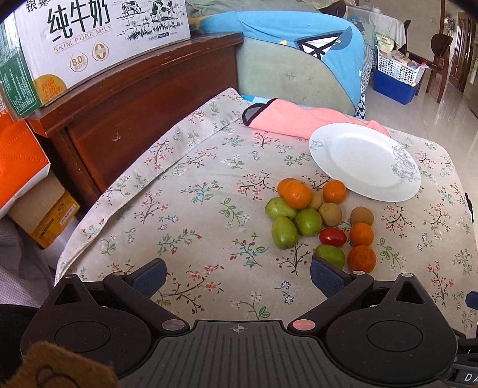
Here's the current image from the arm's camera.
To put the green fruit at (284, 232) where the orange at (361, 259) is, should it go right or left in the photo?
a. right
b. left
a
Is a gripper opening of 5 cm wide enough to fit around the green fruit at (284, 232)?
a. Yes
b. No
a
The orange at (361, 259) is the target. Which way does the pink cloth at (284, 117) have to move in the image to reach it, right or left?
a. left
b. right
b
